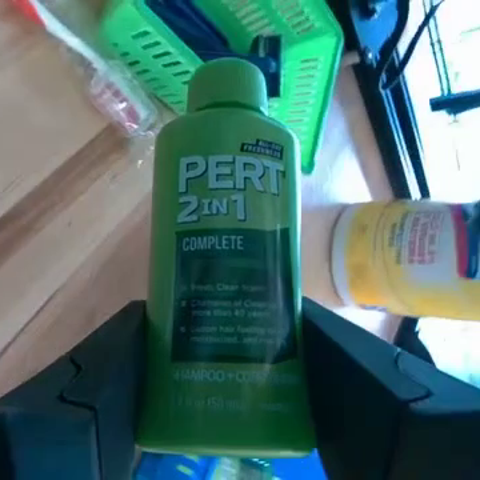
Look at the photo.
The green bottle at x=224, y=254 — how wide is it in reality? Roughly is fine. Answer: 3 cm
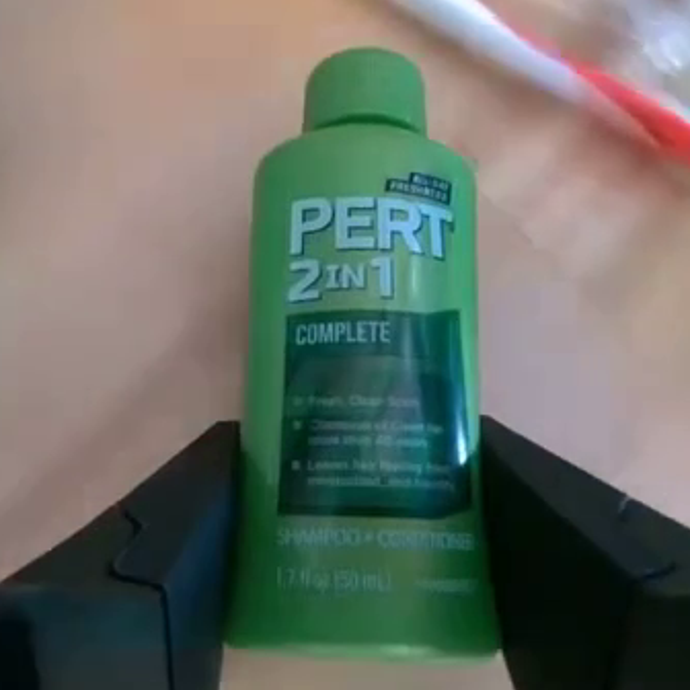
The green Pert bottle at x=366, y=350 — how wide is it in reality? Roughly is fine. Answer: 3 cm
